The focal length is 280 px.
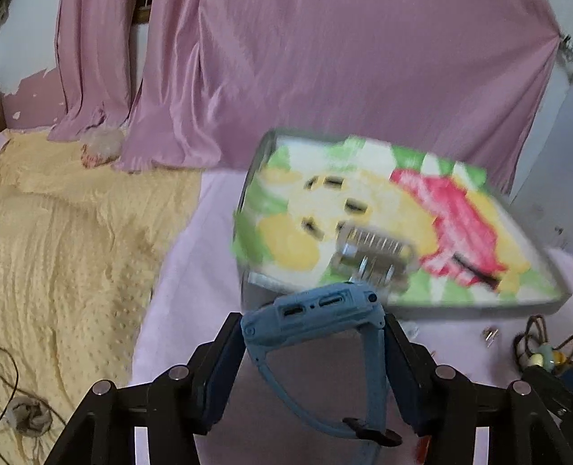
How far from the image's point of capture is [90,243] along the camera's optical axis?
0.52m

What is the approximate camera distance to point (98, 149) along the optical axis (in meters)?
0.86

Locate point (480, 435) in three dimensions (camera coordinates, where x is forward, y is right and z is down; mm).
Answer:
(110, 124, 133)

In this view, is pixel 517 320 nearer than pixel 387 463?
No

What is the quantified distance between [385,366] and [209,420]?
6.7 centimetres

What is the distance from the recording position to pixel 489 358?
158 mm

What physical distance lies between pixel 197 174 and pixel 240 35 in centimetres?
47.9

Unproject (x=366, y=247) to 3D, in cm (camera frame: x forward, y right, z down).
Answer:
(17.5, 5.2, 1.0)

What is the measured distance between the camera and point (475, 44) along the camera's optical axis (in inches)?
25.85

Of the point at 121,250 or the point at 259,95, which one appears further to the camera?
the point at 259,95

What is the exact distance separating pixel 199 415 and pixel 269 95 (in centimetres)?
90.6

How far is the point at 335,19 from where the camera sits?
2.275 feet

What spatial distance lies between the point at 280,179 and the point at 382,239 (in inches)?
5.35

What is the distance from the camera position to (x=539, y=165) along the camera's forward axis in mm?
942

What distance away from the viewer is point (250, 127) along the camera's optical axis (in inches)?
32.51

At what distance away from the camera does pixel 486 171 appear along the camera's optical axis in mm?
960

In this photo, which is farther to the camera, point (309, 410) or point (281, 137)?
point (281, 137)

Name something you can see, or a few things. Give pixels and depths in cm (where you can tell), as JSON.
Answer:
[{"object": "yellow blanket", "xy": [46, 250]}, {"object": "blue watch", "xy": [316, 318], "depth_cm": 9.1}]
